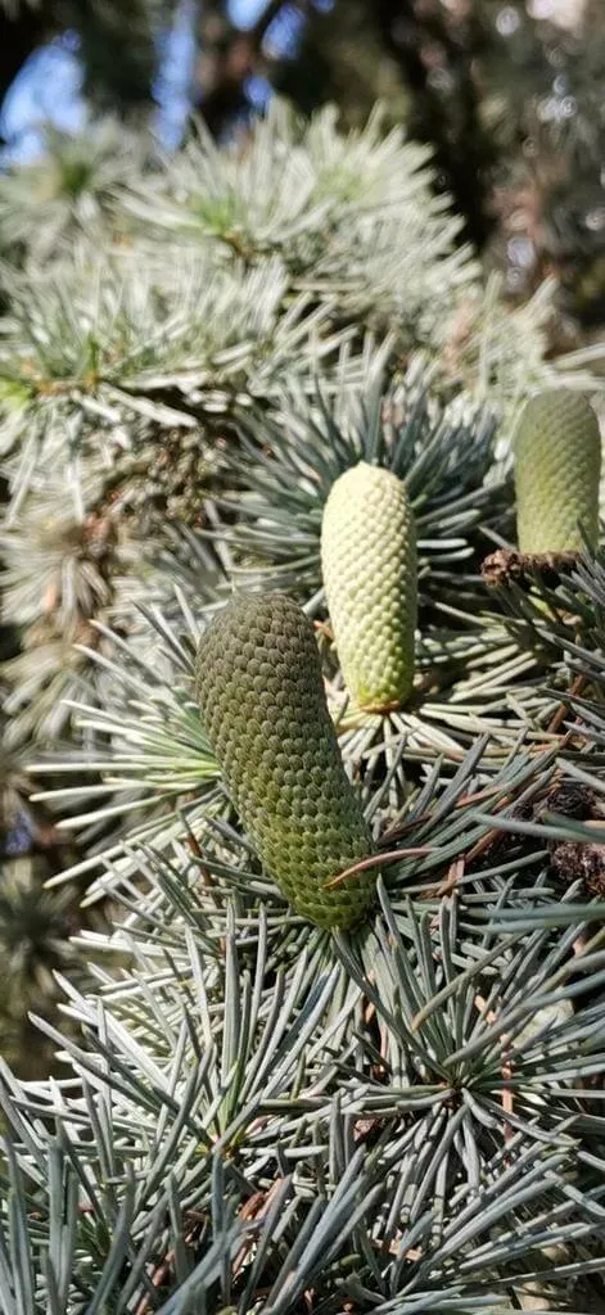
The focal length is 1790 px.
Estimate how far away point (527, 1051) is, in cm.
20.5
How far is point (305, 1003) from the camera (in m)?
0.224
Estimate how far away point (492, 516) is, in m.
0.287
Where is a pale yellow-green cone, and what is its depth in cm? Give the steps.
Pixel: (371, 583)
Edges: (364, 461), (379, 709)
Size in the image = √((379 − 364)² + (709 − 461)²) = 248 px
Physical size ≈ 3.4 cm
Distance = focal length × physical size ÷ size in the image = 1790 × 3.4 ÷ 248 = 24.5 cm
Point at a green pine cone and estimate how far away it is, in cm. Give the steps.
Pixel: (283, 754)
Edges: (235, 599), (335, 925)
Size in the image = √((335 − 235)² + (925 − 599)²) = 341 px
Physical size ≈ 4.2 cm
Distance = focal length × physical size ÷ size in the image = 1790 × 4.2 ÷ 341 = 22.0 cm
